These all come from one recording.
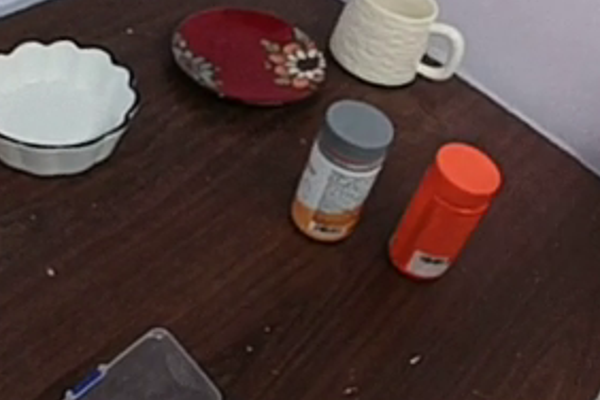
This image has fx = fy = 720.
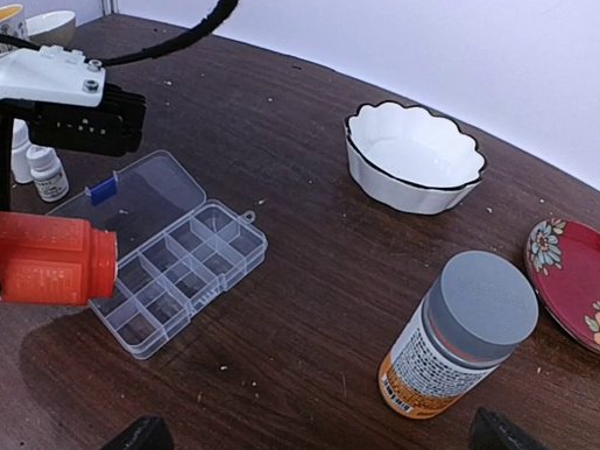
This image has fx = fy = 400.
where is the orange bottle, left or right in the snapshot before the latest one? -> Right
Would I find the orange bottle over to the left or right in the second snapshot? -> Left
